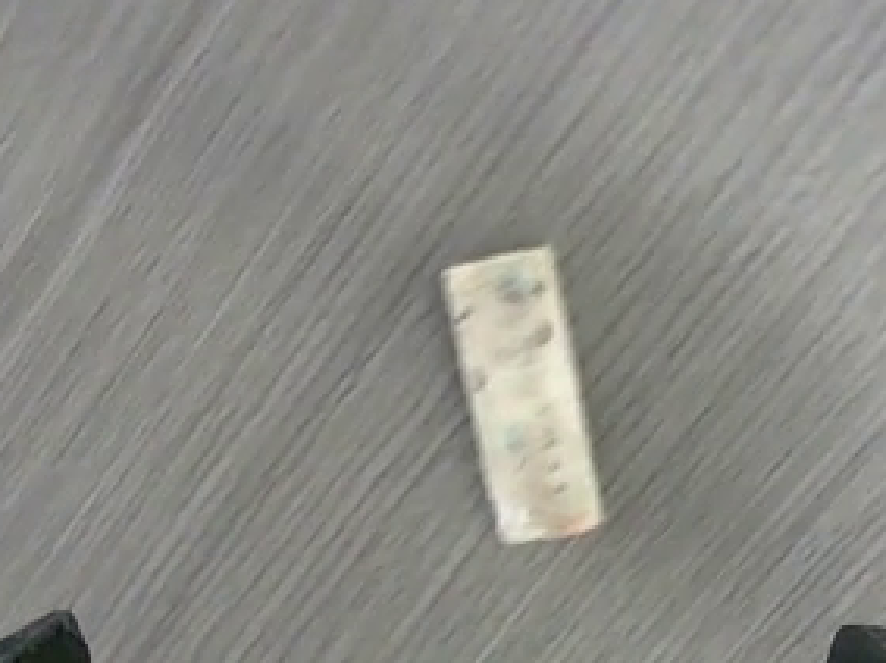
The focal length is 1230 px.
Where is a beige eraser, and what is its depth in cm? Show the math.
Location: (508, 317)
Endpoints: (495, 256), (554, 535)
Size in the image = √((554 − 495)² + (535 − 256)²) = 285 px
Real size ≈ 5.4 cm
Depth = focal length × real size / size in the image = 1230 × 5.4 / 285 = 23.3 cm
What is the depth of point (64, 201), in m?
0.249
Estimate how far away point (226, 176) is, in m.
0.242
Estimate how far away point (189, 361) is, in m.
0.251
